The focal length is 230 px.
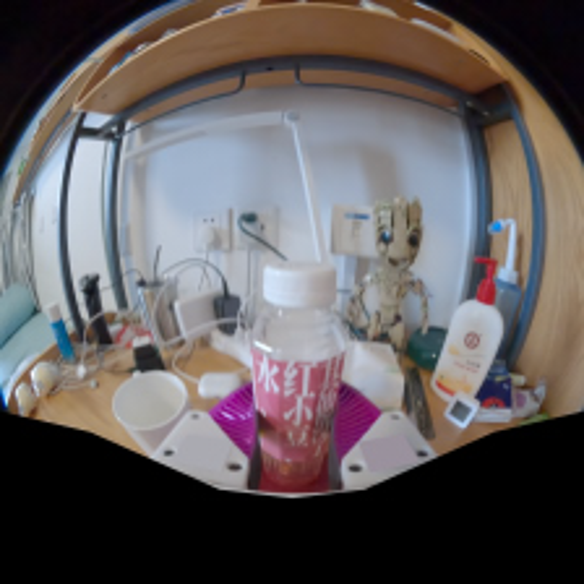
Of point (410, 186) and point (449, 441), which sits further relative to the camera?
point (410, 186)

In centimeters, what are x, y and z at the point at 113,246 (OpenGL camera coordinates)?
(-43.4, 10.8, -41.4)

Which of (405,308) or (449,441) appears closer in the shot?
(449,441)

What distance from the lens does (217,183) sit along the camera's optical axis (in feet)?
1.291

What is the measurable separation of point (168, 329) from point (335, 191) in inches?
14.93

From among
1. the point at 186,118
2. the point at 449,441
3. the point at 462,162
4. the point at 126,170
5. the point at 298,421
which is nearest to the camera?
the point at 298,421

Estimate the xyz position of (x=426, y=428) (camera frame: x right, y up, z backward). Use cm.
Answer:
(15.5, -16.0, -19.2)

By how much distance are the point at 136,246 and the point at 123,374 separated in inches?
12.44

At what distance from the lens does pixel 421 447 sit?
0.212 ft

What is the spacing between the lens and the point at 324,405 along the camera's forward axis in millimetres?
105

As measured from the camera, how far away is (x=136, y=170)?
1.296ft

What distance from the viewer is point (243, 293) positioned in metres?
0.452

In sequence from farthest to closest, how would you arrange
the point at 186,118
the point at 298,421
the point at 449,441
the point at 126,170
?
the point at 126,170 → the point at 186,118 → the point at 449,441 → the point at 298,421

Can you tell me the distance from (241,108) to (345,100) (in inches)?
8.24

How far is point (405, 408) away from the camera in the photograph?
0.237 m

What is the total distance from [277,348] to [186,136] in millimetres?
375

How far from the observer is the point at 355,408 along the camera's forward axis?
4.37 inches

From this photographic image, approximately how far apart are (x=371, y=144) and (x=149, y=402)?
509 millimetres

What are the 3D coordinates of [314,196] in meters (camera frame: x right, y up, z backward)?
(0.032, 0.140, -0.320)

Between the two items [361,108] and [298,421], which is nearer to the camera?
[298,421]

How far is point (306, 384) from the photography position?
0.316ft

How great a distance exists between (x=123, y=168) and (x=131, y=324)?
39.8cm

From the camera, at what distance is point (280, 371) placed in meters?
0.096
